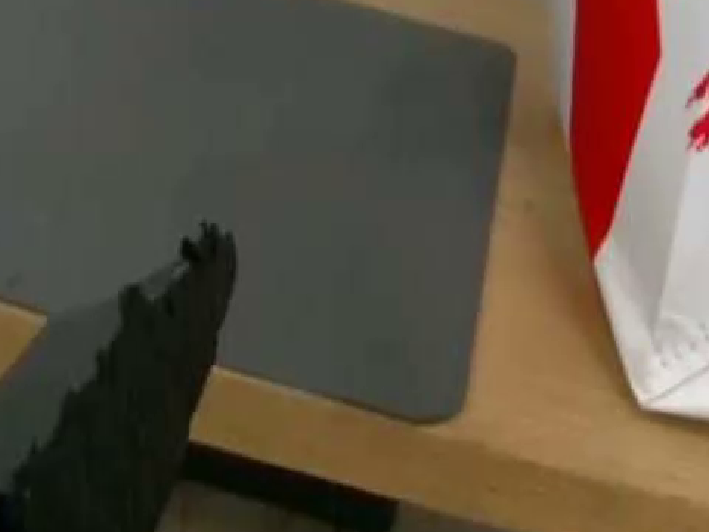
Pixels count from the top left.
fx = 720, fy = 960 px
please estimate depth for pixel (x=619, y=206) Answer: Estimated at 9.2in.
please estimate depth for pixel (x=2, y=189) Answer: Estimated at 11.1in.
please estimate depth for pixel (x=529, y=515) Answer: Estimated at 8.1in.
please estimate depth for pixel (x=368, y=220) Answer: Estimated at 11.9in.
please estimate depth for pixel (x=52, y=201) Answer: Estimated at 11.0in.
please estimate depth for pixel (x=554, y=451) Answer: Estimated at 8.1in.
